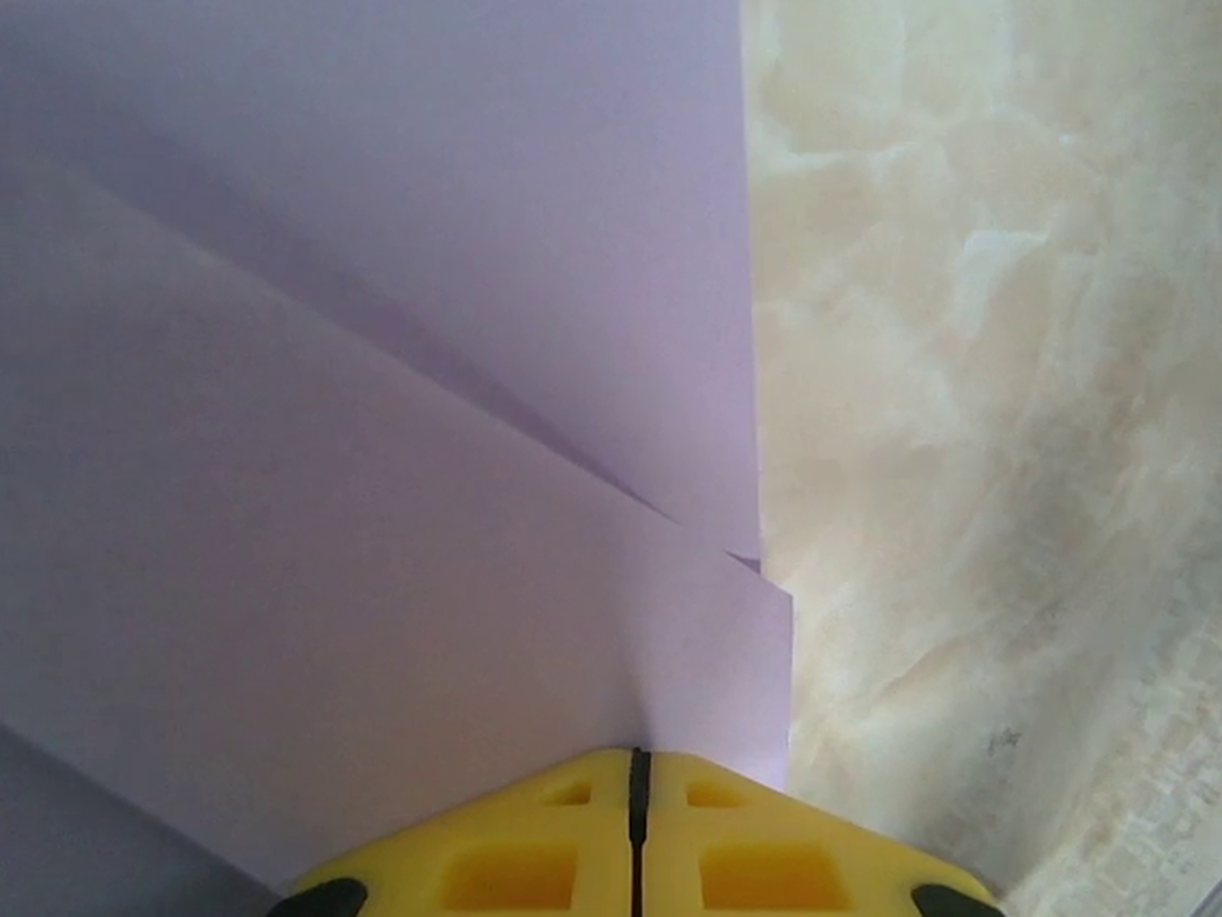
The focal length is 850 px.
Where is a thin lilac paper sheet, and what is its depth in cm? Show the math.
Location: (282, 591)
Edge pixels: (161, 819), (420, 376)
Size in the image = √((420 − 161)² + (819 − 376)²) = 513 px
Real size ≈ 3.8 cm
Depth = focal length × real size ÷ size in the image = 850 × 3.8 ÷ 513 = 6.3 cm
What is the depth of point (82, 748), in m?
0.06
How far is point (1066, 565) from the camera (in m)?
0.16
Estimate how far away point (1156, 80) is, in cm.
12.0
